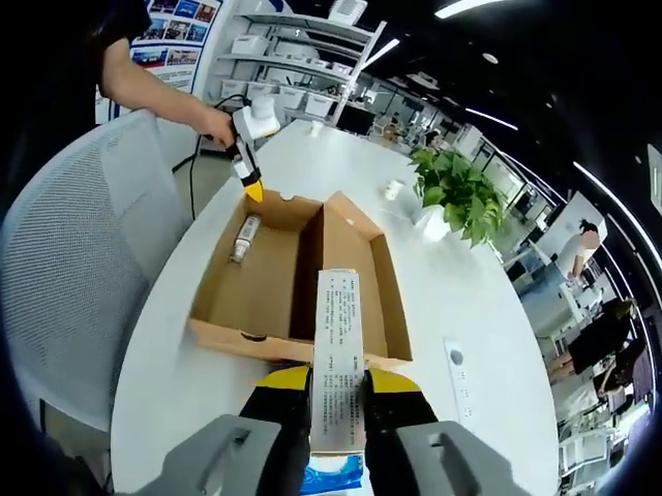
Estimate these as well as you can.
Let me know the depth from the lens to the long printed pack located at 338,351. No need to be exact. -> 11 centimeters
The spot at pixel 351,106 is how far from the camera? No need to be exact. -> 221 centimeters
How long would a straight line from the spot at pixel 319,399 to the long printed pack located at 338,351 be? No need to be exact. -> 3 centimeters
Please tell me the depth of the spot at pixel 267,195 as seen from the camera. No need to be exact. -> 40 centimeters
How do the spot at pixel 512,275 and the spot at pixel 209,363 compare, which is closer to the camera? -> the spot at pixel 209,363
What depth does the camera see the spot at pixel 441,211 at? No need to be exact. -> 63 centimeters
